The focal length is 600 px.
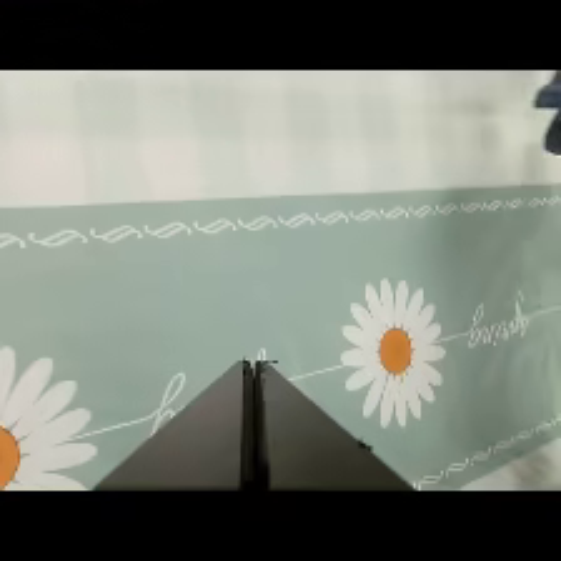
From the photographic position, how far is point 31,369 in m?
0.328

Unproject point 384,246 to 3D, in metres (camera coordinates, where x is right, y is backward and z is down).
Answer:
(0.101, -0.493, -0.036)

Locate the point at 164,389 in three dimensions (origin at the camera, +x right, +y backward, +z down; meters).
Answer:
(-0.060, -0.373, 0.061)

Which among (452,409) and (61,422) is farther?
(452,409)

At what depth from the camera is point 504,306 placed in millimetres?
579

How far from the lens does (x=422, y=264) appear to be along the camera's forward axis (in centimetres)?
51.7

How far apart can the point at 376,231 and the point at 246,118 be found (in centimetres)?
14.3

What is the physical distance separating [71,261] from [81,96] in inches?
3.90

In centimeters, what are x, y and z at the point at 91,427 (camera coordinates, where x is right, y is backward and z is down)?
(-9.7, -34.5, 7.9)

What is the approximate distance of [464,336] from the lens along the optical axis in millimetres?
542

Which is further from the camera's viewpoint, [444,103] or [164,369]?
[444,103]

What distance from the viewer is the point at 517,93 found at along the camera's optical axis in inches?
24.24

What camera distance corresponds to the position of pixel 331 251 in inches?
18.11

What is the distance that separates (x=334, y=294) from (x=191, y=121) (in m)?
0.165

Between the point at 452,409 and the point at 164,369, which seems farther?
the point at 452,409

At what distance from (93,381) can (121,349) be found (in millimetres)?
25

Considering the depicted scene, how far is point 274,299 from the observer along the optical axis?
42.7 cm

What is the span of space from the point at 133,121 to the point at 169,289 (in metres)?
0.107

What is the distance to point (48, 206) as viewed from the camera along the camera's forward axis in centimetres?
34.1

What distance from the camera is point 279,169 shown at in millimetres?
437

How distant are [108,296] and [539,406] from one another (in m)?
0.457
